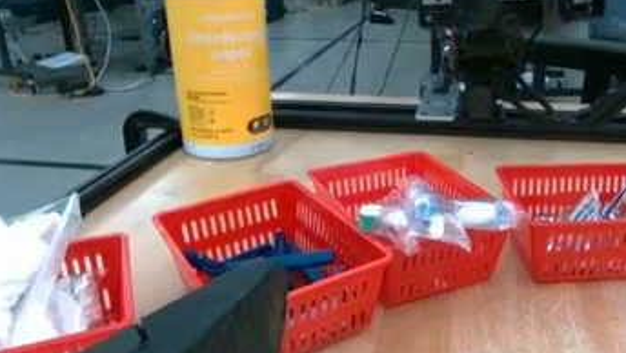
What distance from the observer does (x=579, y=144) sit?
27.19 inches

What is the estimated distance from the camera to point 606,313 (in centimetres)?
38.6

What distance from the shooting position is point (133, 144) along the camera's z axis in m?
0.78

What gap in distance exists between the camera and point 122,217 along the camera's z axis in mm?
582

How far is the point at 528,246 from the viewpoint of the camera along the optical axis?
421mm

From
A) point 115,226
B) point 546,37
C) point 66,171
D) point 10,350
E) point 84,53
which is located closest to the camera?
point 10,350

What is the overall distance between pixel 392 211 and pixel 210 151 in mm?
351

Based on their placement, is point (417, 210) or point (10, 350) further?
point (417, 210)

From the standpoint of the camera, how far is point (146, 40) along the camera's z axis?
4.93 m

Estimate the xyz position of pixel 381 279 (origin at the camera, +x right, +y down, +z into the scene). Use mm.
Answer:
(45, 65, 373)

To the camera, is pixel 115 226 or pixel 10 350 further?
pixel 115 226

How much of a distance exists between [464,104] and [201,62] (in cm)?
32.9

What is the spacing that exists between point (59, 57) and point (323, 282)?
15.876 ft

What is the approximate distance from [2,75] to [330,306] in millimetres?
5176

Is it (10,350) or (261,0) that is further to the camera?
(261,0)

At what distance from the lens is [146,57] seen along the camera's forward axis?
4.91m

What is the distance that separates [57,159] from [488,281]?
3.11 metres

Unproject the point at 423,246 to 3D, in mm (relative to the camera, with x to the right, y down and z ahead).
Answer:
(76, 47, 394)

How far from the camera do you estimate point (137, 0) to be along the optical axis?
502.4 cm

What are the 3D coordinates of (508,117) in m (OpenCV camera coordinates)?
(0.260, -0.078, 0.751)

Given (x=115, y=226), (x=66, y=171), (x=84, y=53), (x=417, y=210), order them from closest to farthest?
(x=417, y=210) → (x=115, y=226) → (x=66, y=171) → (x=84, y=53)

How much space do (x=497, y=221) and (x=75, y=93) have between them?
446.3cm

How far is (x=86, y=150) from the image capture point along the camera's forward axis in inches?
131.55
